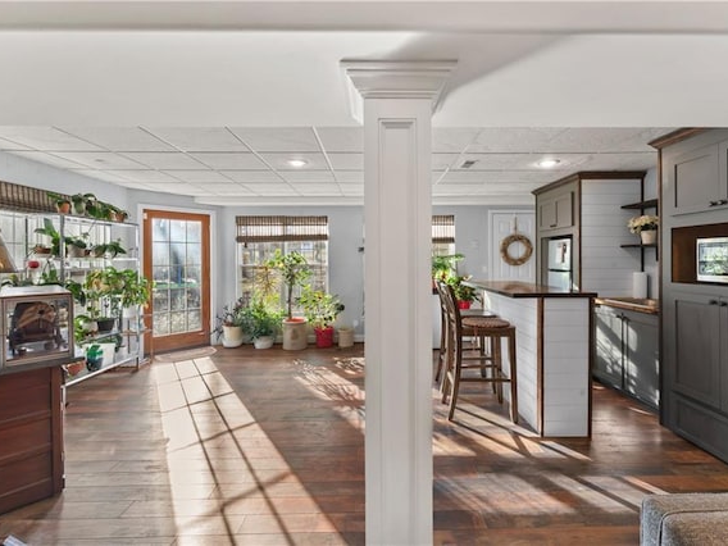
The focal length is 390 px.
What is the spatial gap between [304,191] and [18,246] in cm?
297

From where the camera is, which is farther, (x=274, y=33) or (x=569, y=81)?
(x=569, y=81)

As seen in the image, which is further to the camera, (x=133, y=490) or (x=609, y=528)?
(x=133, y=490)

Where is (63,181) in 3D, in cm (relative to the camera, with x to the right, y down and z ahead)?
(-315, -96, 416)

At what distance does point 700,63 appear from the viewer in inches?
56.5

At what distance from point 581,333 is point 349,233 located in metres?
3.96

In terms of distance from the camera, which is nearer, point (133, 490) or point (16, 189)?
point (133, 490)

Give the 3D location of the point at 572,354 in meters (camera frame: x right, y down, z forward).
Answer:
(1.52, 0.59, 2.76)

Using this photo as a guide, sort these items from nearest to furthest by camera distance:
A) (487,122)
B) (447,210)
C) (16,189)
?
1. (487,122)
2. (16,189)
3. (447,210)

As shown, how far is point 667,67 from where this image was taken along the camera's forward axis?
4.81 ft

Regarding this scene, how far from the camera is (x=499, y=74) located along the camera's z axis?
5.08ft

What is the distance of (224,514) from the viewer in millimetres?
2037

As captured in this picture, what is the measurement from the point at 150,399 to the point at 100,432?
71 cm

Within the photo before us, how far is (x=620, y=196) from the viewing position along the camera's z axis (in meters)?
4.13

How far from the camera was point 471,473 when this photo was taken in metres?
2.33

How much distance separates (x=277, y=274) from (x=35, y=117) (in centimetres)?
411

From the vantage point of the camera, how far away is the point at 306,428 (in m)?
2.99

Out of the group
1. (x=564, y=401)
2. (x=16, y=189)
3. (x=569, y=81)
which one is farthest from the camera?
(x=16, y=189)

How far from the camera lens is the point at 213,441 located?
283 centimetres

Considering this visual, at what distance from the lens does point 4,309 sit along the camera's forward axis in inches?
80.9

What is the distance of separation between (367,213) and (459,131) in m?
1.68

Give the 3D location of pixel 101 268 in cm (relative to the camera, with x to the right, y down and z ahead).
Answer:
(-305, -5, 460)

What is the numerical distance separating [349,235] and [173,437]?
3869 mm
